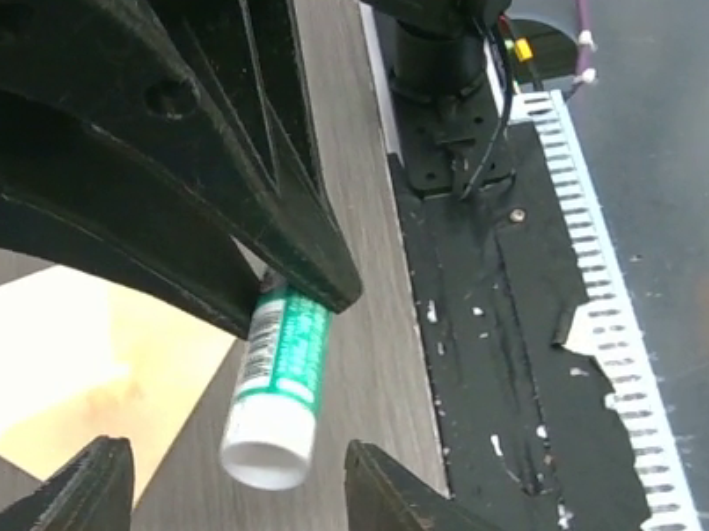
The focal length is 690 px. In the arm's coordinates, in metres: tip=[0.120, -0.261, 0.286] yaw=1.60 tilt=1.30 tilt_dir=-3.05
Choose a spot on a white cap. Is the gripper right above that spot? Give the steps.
White cap: at (270, 433)
Spot straight below the gripper: (237, 455)
Gap right in the image ≈ 0.009 m
Gap up in the image ≈ 0.002 m
Image right, in the arm's axes = (cos(yaw), sin(yaw)) = (cos(1.60), sin(1.60)) = (-0.029, 1.000)
Image up, in the arm's axes = (-sin(yaw), cos(yaw)) = (-1.000, -0.029)
Move = gap right × image right + gap up × image up = 0.009 × (-0.029, 1.000) + 0.002 × (-1.000, -0.029) = (-0.002, 0.009) m
Target = tip + move = (0.120, -0.261) + (-0.002, 0.009) = (0.118, -0.252) m
Distance to move = √((-0.002)² + 0.009²) = 0.009 m
Lined up (within 0.02 m)? 0.009 < 0.02, so yes
